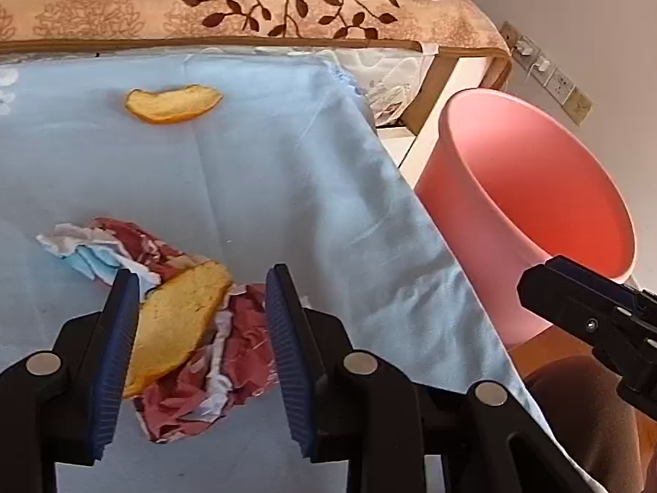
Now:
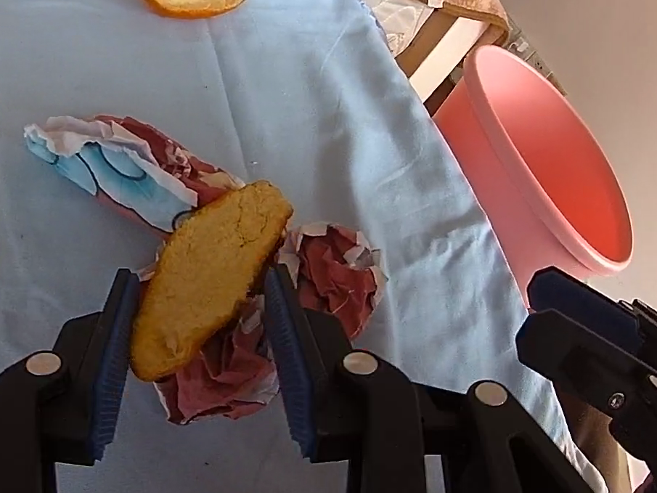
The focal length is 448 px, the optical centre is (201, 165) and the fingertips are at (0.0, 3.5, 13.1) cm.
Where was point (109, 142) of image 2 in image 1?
[93, 244]
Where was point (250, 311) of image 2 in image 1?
[199, 355]
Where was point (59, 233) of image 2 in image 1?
[69, 306]
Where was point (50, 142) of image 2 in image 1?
[54, 245]
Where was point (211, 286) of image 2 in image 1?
[172, 341]
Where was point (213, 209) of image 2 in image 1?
[172, 284]
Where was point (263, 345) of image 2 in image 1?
[209, 376]
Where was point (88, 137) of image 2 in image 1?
[79, 241]
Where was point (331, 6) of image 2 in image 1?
[307, 86]
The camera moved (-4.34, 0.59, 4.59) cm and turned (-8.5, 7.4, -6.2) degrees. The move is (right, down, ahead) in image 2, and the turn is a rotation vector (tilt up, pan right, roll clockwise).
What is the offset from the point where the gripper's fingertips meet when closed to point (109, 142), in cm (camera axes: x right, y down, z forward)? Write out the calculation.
Same point in image 1: (93, 244)
Lens distortion: small
Corrected for the turn = (93, 244) rotated by (8.5, -7.4, 6.2) degrees = (27, 163)
Shift in x = 27 - 109 = -82 px
Pixels from centre = 27 - 201 = -174 px
Depth = (focal length · move right - pixels from centre · move ahead) / shift = (448 · (-4.34) - (-174) · 4.59) / (-82) = (-1944.32 - (-798.66)) / (-82) = -1145.66 / (-82) = 14.0 cm
Right of the camera = (x - centre x) · depth / focal length = (109 - 201) · 14.0 / 448 = -2.9 cm
Down from the camera = (y - centre y) · depth / focal length = (142 - 165) · 14.0 / 448 = -0.7 cm
Offset = (right, down, depth) - fingertips = (-2.9, -0.7, 14.0) - (0.0, 3.5, 13.1) = (-2.9, -4.2, 0.9) cm
Between the fingers? no
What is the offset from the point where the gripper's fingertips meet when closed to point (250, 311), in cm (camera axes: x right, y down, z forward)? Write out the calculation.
Same point in image 1: (199, 355)
Lens distortion: small
Corrected for the turn = (199, 355) rotated by (8.5, -7.4, 6.2) degrees = (126, 278)
Shift in x = 126 - 250 = -124 px
Pixels from centre = 126 - 201 = -75 px
Depth = (focal length · move right - pixels from centre · move ahead) / shift = (448 · (-4.34) - (-75) · 4.59) / (-124) = (-1944.32 - (-344.25)) / (-124) = -1600.07 / (-124) = 12.9 cm
Right of the camera ≈ 1.5 cm
Down from the camera ≈ 4.4 cm
Offset = (right, down, depth) - fingertips = (1.5, 4.4, 12.9) - (0.0, 3.5, 13.1) = (1.5, 0.9, -0.2) cm
Between the fingers? yes
